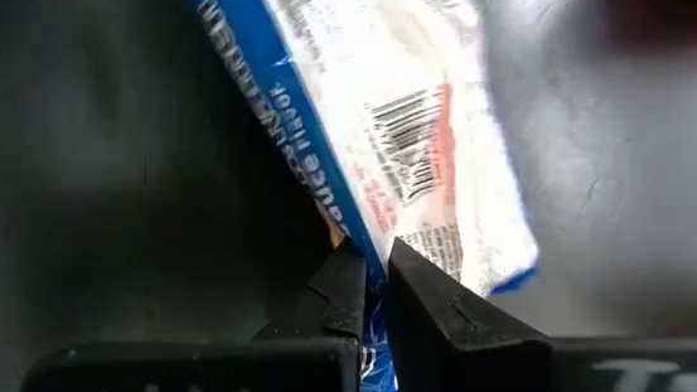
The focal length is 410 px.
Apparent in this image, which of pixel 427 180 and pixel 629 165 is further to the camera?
pixel 629 165

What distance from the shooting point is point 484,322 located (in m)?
0.06

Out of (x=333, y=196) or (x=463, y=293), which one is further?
(x=333, y=196)

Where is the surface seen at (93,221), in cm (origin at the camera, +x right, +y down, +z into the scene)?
(-8.3, 0.8, 13.3)

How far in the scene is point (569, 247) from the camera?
0.698ft

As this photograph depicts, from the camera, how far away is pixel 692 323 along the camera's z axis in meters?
0.25

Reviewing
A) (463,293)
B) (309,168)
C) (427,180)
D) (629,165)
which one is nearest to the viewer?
(463,293)

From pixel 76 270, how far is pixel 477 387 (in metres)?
0.13

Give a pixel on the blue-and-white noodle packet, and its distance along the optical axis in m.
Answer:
(407, 153), 0.118 m

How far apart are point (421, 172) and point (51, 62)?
12.3 centimetres

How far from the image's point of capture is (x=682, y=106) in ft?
0.84

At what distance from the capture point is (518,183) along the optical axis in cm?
20.1

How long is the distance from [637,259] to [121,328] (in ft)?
0.84

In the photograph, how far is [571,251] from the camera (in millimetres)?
213

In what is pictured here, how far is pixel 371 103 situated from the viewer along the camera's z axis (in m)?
0.11

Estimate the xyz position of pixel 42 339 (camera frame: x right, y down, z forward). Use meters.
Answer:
(-0.095, 0.045, 0.126)

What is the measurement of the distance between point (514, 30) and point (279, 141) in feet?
0.53

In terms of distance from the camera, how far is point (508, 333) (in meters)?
0.06
